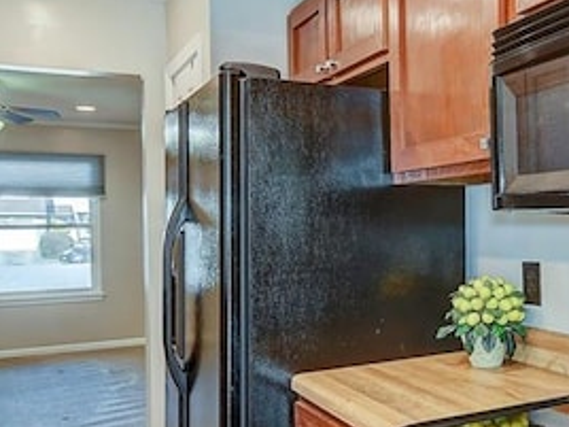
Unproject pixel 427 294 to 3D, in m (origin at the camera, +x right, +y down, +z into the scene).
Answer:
(0.42, 0.24, 2.08)

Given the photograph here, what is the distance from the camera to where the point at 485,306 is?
1.81m

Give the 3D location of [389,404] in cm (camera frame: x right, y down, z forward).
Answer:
(23, 41, 155)

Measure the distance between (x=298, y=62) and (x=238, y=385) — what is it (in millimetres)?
1330

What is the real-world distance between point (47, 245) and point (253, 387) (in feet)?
20.2

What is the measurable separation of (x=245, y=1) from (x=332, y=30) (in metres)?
0.55

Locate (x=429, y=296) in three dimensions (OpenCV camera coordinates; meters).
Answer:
(0.43, 0.24, 2.08)

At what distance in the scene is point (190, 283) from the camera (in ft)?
7.33

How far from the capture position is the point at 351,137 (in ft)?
6.58

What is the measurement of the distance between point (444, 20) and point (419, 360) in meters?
0.93

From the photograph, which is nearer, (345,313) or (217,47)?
(345,313)

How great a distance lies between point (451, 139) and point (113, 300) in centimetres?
662

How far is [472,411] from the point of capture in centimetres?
146

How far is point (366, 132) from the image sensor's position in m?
2.02

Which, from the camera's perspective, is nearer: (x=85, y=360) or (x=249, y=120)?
(x=249, y=120)

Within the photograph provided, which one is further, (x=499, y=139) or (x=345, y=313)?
(x=345, y=313)

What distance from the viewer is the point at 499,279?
1.96 m

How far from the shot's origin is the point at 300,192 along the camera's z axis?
1.95 metres

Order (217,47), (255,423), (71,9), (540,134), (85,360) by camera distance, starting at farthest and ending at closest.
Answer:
(85,360)
(71,9)
(217,47)
(255,423)
(540,134)

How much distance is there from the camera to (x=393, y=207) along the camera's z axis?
205 centimetres

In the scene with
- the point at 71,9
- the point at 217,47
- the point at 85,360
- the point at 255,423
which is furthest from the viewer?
the point at 85,360

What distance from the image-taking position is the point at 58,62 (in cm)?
351

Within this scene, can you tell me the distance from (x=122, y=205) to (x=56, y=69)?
14.3ft
